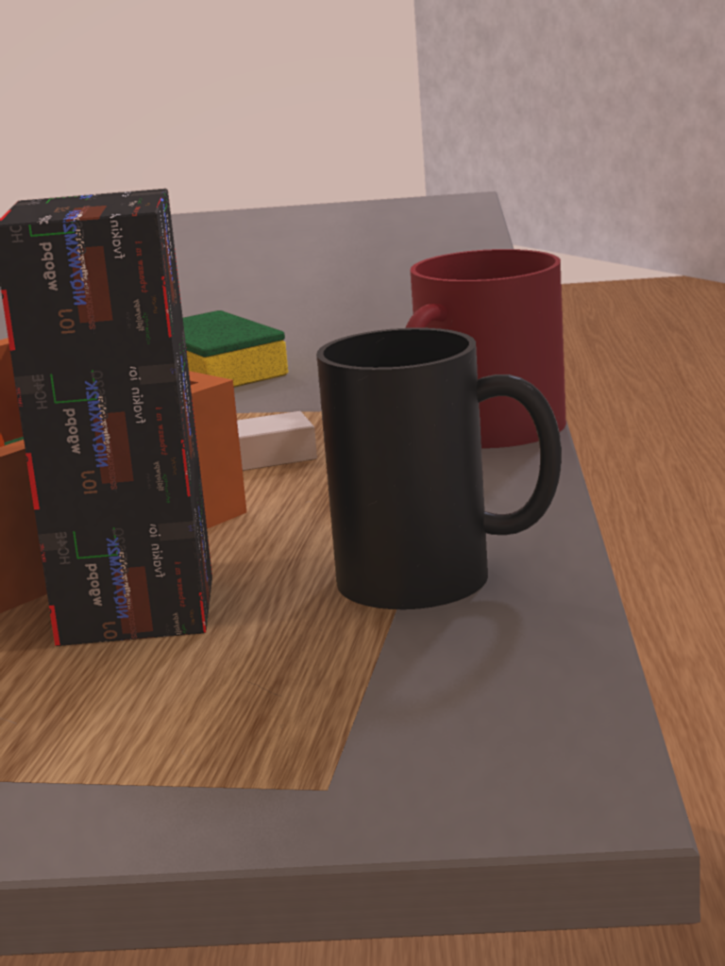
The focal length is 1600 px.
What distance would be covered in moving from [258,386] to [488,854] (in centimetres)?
61.5

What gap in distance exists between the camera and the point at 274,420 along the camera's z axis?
95.6 centimetres

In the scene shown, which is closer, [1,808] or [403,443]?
[1,808]

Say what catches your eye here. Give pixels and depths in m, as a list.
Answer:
- sponge [234, 348]: 1.101 m

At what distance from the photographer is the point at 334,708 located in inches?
25.35

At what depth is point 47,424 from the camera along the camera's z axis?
0.687 metres

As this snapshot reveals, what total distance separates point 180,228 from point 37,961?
0.933 m

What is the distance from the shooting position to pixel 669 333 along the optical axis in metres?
4.636

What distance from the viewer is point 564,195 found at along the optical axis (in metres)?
5.728

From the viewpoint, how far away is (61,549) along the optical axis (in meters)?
0.706

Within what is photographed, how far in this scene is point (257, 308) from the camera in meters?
1.340

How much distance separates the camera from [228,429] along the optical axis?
2.784 ft

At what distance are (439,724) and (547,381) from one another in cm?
36.0

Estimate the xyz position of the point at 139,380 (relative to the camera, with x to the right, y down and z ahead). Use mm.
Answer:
(-95, -44, 682)

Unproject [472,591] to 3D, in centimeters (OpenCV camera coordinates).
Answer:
(5.1, 5.0, 74.1)

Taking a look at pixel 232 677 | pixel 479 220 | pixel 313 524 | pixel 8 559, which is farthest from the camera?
pixel 479 220

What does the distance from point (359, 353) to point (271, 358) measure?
0.367 meters

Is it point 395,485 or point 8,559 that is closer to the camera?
point 395,485
